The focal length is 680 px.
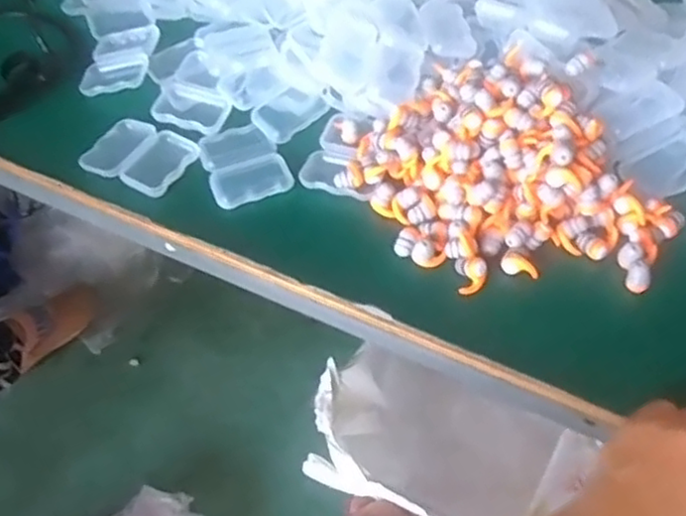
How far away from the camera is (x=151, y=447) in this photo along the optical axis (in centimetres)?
114.8

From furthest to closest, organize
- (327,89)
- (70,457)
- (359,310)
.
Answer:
1. (70,457)
2. (327,89)
3. (359,310)

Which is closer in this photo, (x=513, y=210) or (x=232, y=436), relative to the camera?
(x=513, y=210)

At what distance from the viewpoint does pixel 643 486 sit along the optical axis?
298 millimetres

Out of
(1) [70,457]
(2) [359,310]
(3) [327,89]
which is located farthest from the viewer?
(1) [70,457]

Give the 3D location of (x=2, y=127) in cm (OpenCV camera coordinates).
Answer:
(-27.5, -10.5, 55.1)

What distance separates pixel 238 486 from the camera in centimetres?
112.7

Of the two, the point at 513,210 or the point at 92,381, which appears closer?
the point at 513,210

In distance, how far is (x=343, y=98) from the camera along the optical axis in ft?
1.662

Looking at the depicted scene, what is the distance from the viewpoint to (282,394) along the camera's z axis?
1.226 meters

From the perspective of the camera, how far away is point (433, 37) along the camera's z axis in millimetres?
517

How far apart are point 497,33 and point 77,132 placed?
35.9 centimetres

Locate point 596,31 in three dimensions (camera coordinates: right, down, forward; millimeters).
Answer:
(185, -165, 499)

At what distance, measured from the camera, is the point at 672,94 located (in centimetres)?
46.5

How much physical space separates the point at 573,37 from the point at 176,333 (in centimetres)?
95.4

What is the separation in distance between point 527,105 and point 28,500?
3.178 ft

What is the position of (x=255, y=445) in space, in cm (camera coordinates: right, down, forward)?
(-15.1, 32.2, 117.6)

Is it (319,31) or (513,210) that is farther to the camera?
(319,31)

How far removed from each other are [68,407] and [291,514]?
1.357 ft

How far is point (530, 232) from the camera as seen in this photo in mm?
425

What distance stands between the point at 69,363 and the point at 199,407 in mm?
241

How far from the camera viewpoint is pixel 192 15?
0.608m

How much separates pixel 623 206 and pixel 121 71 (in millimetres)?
399
